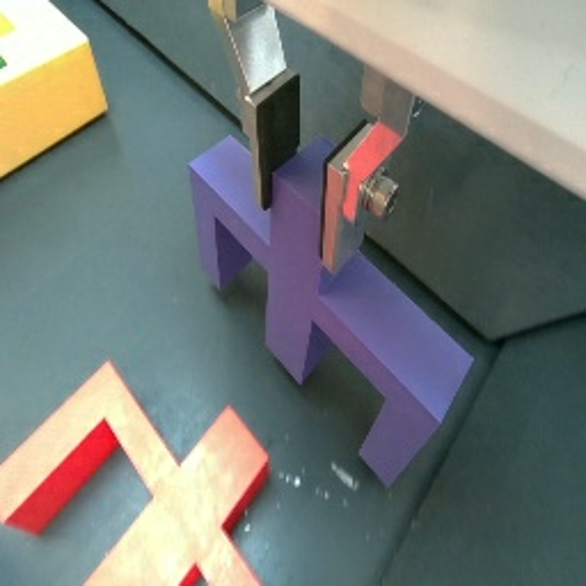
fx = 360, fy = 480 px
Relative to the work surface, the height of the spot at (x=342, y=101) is 5.1 centimeters.
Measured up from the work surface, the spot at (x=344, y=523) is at 0.0 centimeters.
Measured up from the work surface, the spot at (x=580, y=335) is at 3.6 centimeters.
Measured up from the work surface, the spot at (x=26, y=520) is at 1.7 centimeters.
